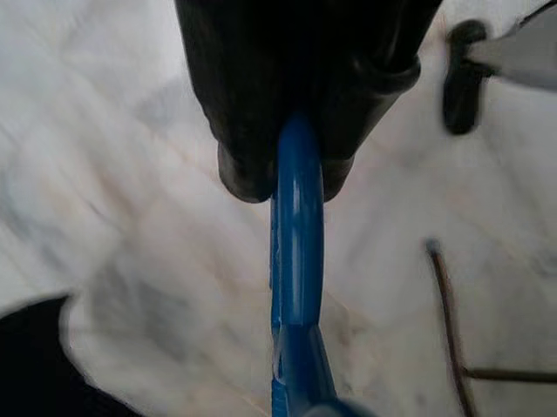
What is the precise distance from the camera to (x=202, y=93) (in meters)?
0.06

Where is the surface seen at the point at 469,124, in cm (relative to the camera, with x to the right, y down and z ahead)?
(32.7, -14.5, 59.9)

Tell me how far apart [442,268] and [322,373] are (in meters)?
0.67

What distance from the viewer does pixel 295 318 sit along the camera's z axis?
0.07 m

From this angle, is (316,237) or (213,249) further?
(213,249)

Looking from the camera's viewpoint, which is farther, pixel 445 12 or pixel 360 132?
pixel 445 12

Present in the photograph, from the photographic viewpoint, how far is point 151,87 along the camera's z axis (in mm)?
678

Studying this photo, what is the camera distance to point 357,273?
2.210ft

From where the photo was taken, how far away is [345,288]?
680mm

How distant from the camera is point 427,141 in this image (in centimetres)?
63.3

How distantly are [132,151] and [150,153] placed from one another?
0.04 meters

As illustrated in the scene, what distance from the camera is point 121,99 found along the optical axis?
0.69m

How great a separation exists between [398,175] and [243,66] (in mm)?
628

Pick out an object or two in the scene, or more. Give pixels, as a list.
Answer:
- blue hanger (296,261)

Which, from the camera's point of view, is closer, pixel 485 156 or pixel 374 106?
pixel 374 106

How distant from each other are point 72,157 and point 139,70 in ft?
0.78

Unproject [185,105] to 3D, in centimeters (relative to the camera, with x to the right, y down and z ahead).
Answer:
(-18.6, -20.5, 69.7)

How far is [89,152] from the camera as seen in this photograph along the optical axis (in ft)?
2.39
